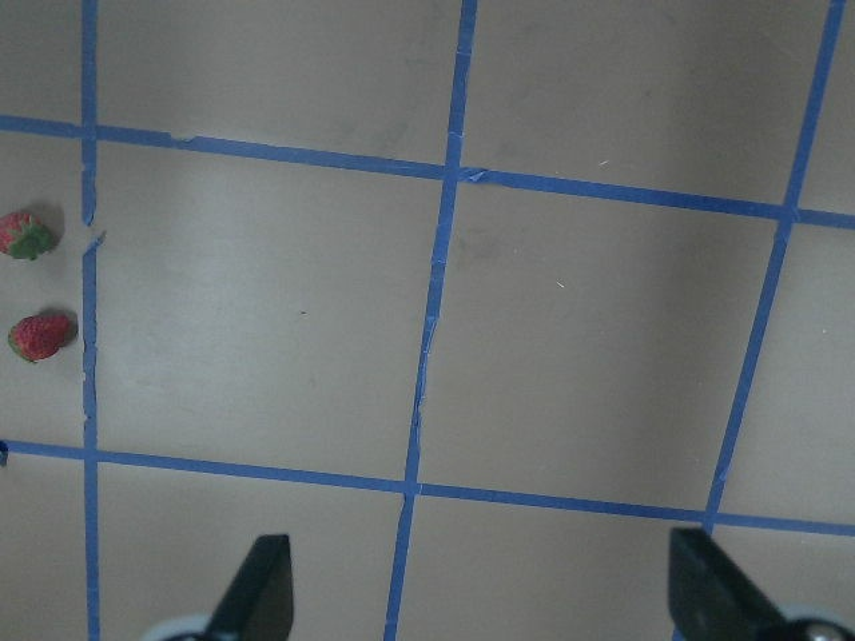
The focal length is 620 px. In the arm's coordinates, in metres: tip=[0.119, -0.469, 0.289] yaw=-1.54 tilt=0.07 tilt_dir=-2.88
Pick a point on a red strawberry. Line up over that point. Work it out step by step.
Red strawberry: at (24, 237)
Spot straight below the gripper: (443, 330)
Error right in the image ≈ -0.274 m
Error up in the image ≈ 0.074 m
Image right, in the arm's axes = (cos(yaw), sin(yaw)) = (cos(-1.54), sin(-1.54)) = (0.031, -1.000)
Image up, in the arm's axes = (-sin(yaw), cos(yaw)) = (1.000, 0.031)
Move = error right × image right + error up × image up = -0.274 × (0.031, -1.000) + 0.074 × (1.000, 0.031) = (0.066, 0.276) m
New position = tip + move = (0.119, -0.469) + (0.066, 0.276) = (0.185, -0.193) m
Length of the move = √(0.066² + 0.276²) = 0.284 m
Lined up already (within 0.02 m)? 0.284 ≥ 0.02, so no
